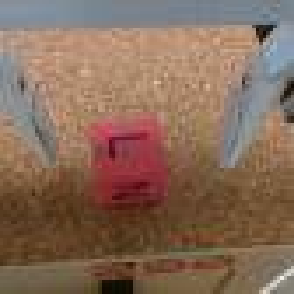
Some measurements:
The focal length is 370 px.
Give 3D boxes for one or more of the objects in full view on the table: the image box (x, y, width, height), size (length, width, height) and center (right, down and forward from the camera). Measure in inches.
- red letter cube: [91, 116, 77, 90], [1.4, 1.3, 1.4], [-0.4, 0.4, 7.6] in

